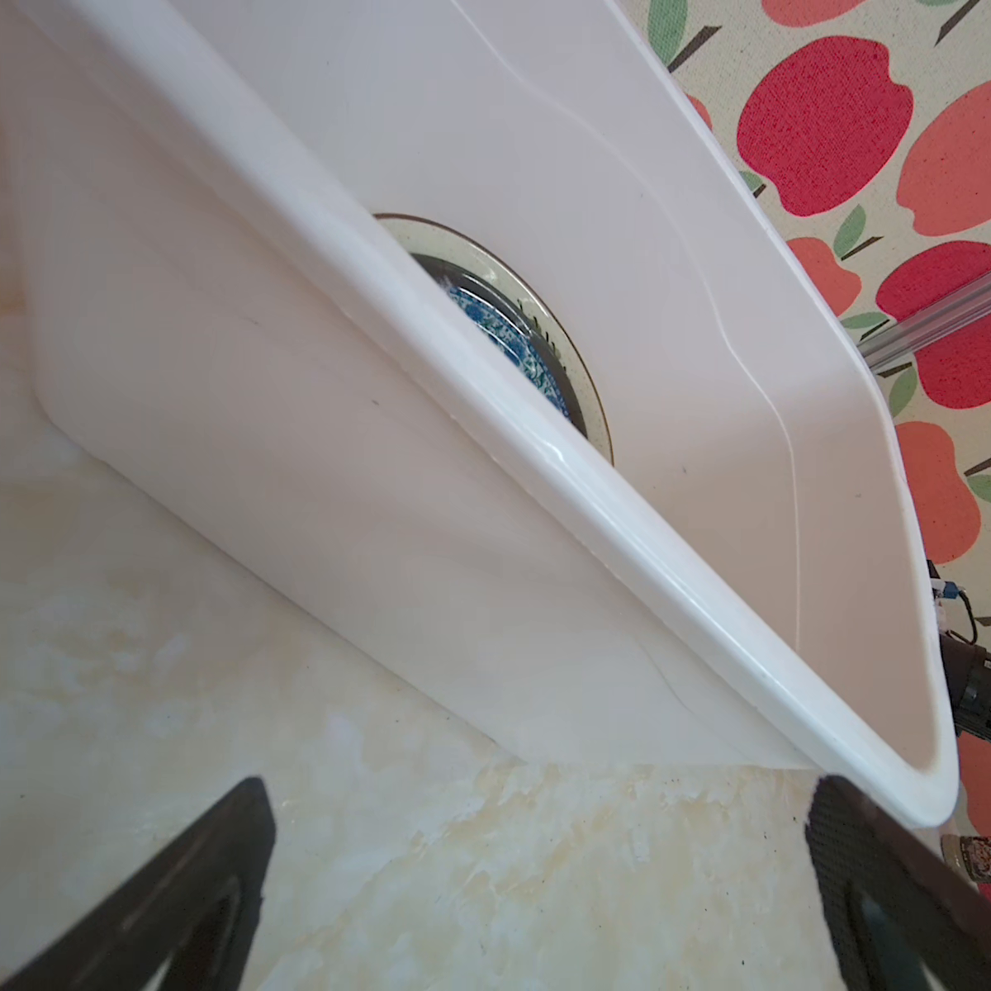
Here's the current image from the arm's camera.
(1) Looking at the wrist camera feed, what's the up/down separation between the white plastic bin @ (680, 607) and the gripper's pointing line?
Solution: up 1.2 cm
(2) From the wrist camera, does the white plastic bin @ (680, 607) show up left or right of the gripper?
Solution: right
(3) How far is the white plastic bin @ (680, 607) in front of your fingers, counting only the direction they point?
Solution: 3.3 cm
